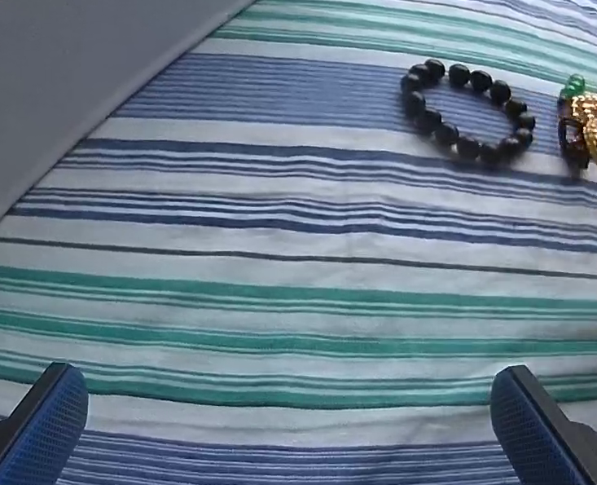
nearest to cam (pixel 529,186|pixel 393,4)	pixel 529,186
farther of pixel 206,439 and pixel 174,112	pixel 174,112
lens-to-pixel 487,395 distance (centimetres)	19
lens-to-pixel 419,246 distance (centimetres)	22
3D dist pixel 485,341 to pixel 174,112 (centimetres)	18
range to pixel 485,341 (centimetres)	20
